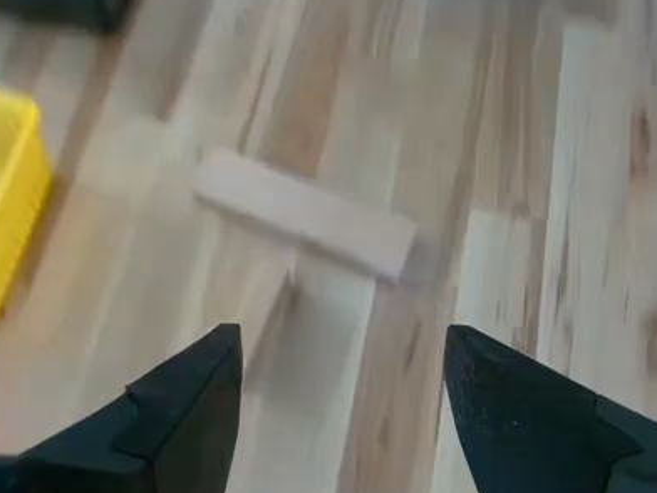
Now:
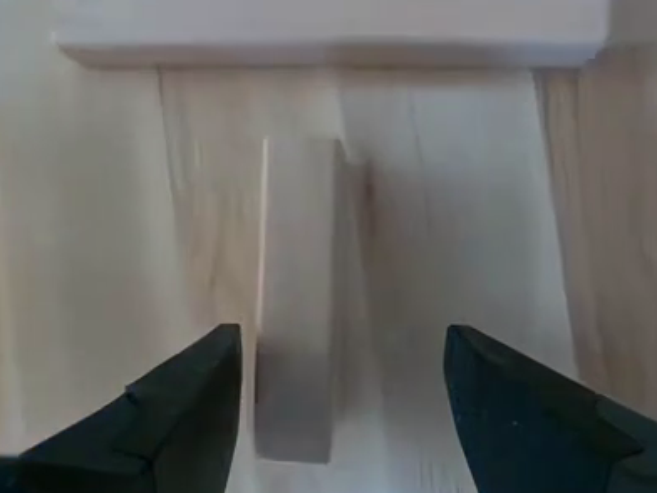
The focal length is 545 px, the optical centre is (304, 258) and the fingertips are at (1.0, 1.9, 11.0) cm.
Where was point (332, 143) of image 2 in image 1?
[286, 272]
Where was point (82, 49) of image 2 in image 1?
[201, 196]
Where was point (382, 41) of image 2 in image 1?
[321, 242]
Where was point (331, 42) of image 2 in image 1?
[299, 231]
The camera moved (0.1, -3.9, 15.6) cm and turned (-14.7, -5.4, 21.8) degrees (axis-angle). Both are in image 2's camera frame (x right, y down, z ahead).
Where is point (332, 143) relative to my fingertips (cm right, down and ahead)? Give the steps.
In image 1: (286, 272)
Lens distortion: small, but the parallax is too slight for a reliable depth
Depth ~ 11.4 cm
Right of the camera = (x - centre x) * depth / focal length = (332 - 304) * 11.4 / 545 = 0.6 cm
Down from the camera = (y - centre y) * depth / focal length = (143 - 258) * 11.4 / 545 = -2.4 cm
From the fingertips = (right, down, depth) - fingertips = (0.6, -2.4, 11.4) - (1.0, 1.9, 11.0) = (-0.4, -4.3, 0.4) cm
Is that point where the fingertips would close? no
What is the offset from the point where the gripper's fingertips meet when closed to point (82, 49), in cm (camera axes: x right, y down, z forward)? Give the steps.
In image 1: (201, 196)
Lens distortion: small
With the camera's turn undone = (201, 196) rotated by (14.7, 5.4, -21.8) degrees = (205, 88)
Disparity in x = 205 - 82 = 123 px
Pixels from centre = 205 - 304 = -99 px
Depth = (focal length * move right - pixels from centre * move ahead) / disparity = (545 * 0.1 - (-99) * 15.6) / 123 = (54.5 - (-1544.4)) / 123 = 1598.9 / 123 = 13.0 cm
Right of the camera = (x - centre x) * depth / focal length = (82 - 304) * 13.0 / 545 = -5.3 cm
Down from the camera = (y - centre y) * depth / focal length = (49 - 258) * 13.0 / 545 = -5.0 cm
From the fingertips = (right, down, depth) - fingertips = (-5.3, -5.0, 13.0) - (1.0, 1.9, 11.0) = (-6.3, -6.9, 2.0) cm
Is that point where the fingertips would close? no
